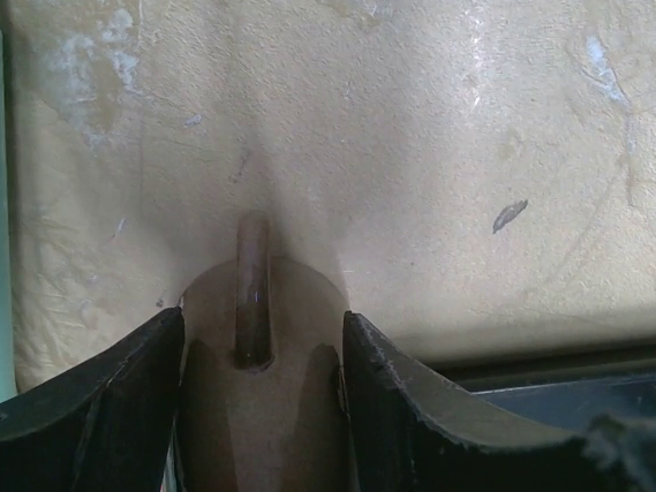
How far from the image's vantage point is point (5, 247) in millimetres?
137

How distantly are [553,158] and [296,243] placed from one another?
87 millimetres

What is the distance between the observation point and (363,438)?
0.113m

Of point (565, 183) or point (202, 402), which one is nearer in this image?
point (202, 402)

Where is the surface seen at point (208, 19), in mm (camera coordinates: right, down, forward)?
(-32, -60, 127)

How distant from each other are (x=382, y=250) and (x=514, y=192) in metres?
0.047

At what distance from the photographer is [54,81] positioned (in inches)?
5.13

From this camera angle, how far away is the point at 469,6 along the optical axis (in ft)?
0.438

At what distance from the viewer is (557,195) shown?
170mm

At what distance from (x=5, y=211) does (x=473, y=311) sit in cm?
16.3

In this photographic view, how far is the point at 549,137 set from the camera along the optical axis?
0.158 metres

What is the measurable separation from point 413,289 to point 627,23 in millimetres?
103

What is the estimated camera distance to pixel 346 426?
0.475 feet

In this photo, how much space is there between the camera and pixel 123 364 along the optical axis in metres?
0.096

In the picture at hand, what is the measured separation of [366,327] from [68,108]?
0.103 metres

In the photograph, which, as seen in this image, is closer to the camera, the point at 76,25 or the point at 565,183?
the point at 76,25

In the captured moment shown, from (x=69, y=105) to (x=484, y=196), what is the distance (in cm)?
13.1

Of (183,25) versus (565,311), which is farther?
(565,311)

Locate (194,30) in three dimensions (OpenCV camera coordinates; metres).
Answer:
(-0.036, -0.057, 0.128)

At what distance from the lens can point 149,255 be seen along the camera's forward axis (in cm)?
16.5

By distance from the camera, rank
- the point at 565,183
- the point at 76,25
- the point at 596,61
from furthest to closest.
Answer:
the point at 565,183 → the point at 596,61 → the point at 76,25

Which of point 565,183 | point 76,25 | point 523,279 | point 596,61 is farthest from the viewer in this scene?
point 523,279

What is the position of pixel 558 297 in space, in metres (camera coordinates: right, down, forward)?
(0.088, 0.020, 0.196)
